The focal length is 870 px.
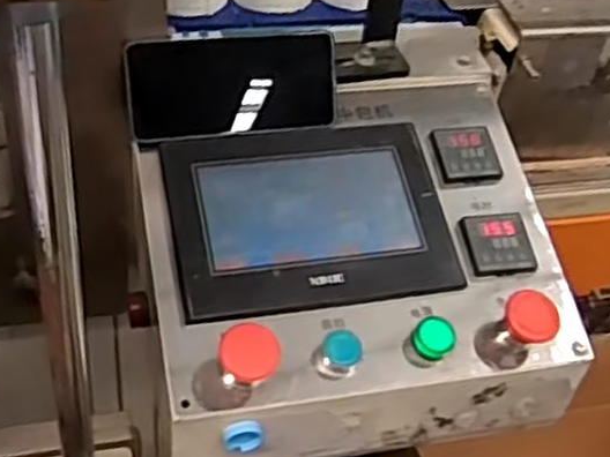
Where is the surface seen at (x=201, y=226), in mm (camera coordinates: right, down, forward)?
(-75, -1, 627)

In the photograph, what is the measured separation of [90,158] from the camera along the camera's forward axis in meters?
0.669

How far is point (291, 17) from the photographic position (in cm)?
79.6

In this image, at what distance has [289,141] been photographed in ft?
2.212

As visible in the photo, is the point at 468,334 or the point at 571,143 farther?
the point at 571,143

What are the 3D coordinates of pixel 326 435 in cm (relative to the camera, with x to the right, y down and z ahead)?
(1.5, 14.7, 62.0)

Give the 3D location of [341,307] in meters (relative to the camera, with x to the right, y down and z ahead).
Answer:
(0.026, 0.056, 0.618)

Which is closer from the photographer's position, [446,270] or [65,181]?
[65,181]

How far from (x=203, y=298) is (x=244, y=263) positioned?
4.3 cm

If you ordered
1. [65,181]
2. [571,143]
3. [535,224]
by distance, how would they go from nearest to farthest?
[65,181]
[535,224]
[571,143]

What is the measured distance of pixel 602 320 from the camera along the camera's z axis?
3.558 ft

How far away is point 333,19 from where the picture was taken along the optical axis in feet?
2.594

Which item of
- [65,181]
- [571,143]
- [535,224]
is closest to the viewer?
[65,181]

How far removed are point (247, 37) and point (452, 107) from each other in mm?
191

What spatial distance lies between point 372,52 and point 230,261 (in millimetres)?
239

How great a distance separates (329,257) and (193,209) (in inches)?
4.17

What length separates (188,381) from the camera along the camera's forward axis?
0.575 m

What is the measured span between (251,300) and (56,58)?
0.967 feet

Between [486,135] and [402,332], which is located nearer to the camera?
[402,332]

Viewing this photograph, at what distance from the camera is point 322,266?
0.631 m

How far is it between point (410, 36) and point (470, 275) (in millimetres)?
236

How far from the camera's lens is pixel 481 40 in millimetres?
825

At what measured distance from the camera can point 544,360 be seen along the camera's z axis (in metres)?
0.632
